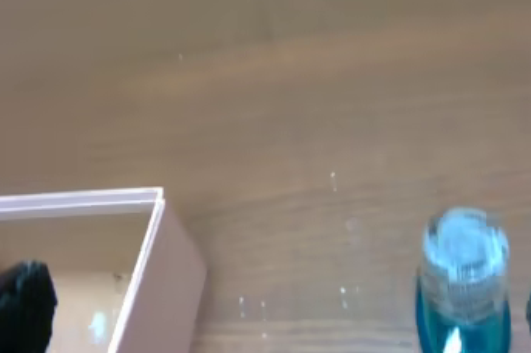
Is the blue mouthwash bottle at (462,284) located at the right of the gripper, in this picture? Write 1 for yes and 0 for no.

1

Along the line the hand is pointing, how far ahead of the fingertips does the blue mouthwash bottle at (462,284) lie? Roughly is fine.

Looks like 0.06 m.

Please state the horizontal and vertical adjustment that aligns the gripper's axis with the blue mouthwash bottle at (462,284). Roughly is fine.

Move the gripper 0.06 m to the right and 0.06 m down.

